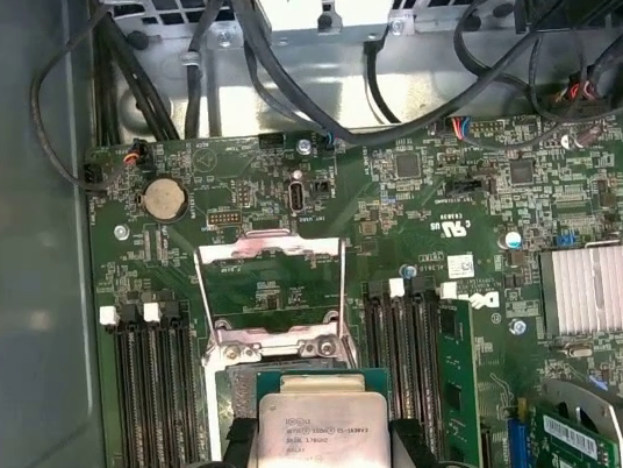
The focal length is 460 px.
farther from camera: the point at [41, 146] than the point at [317, 178]?
1. No 2. Yes
-> 1. No
What is the depth value of the point at [212, 208]?
1. 231 millimeters 2. 1628 millimeters 3. 443 millimeters 4. 849 millimeters
-> 1. 231 millimeters
Quick check: how far is the point at [73, 410] from the point at [345, 363]?
1. 70 millimeters 2. 127 millimeters
-> 2. 127 millimeters
Distance to the point at [509, 411] exceeds distance to the point at [73, 410] by how much?
1. 16 millimeters 2. 115 millimeters 3. 31 millimeters 4. 60 millimeters
-> 3. 31 millimeters
Camera-to-point at [609, 362] range?
1. 661 millimeters 2. 234 millimeters 3. 139 millimeters 4. 393 millimeters
-> 2. 234 millimeters
how far away is the point at [345, 363] from the camera in this shot
1. 1050 millimeters 2. 373 millimeters 3. 223 millimeters 4. 626 millimeters
-> 3. 223 millimeters
Please compute the straight-line distance between the point at [212, 208] and the point at [317, 178].
1. 55 millimeters 2. 31 millimeters
-> 1. 55 millimeters
